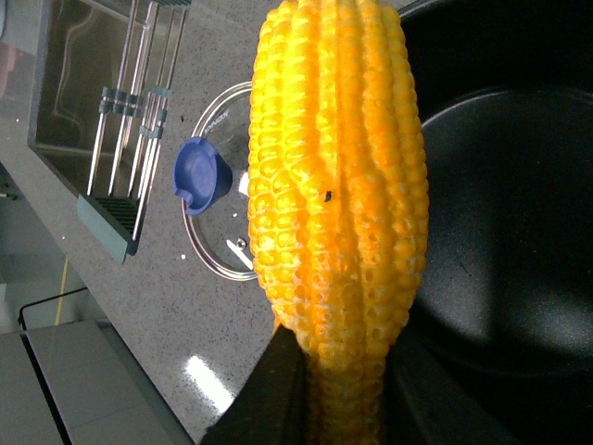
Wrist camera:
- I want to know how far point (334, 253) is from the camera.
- It's roughly 7.3cm from the lens.
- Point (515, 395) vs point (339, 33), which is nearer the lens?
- Point (339, 33) is nearer.
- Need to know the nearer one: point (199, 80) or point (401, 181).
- Should be point (401, 181).
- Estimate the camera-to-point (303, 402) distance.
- Maybe 7.3cm.
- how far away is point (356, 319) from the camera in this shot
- About 7.3cm.
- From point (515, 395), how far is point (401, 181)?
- Straight line: 17.0cm.
